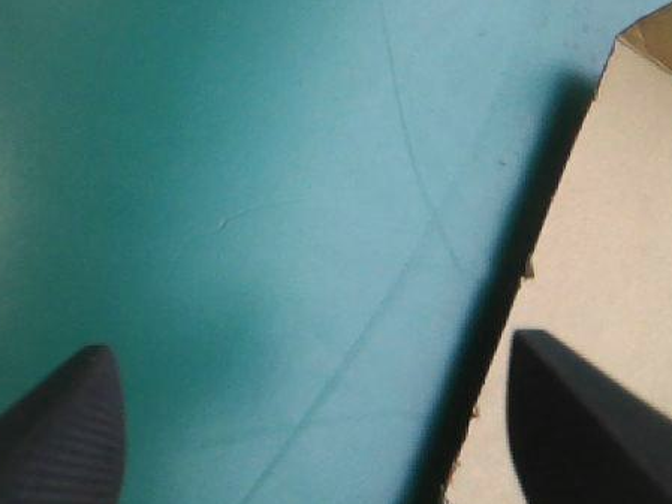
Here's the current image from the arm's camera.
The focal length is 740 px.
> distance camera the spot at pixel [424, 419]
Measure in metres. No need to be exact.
0.27 m
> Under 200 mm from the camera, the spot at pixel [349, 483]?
No
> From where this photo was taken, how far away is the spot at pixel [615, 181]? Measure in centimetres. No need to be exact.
30 cm
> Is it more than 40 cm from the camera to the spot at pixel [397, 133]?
No
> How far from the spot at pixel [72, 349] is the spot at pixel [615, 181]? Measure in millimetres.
211 mm
